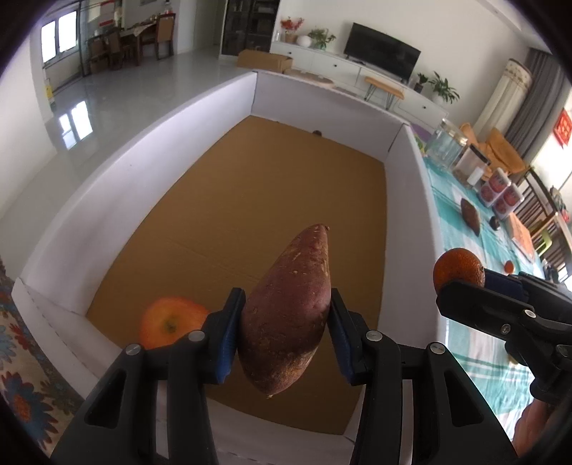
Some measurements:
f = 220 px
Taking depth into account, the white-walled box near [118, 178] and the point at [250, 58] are 281.1cm apart.
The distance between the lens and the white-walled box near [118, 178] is 15.9cm.
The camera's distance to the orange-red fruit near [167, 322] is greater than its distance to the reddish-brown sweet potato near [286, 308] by 3.7cm.
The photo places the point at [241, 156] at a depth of 31.4cm.
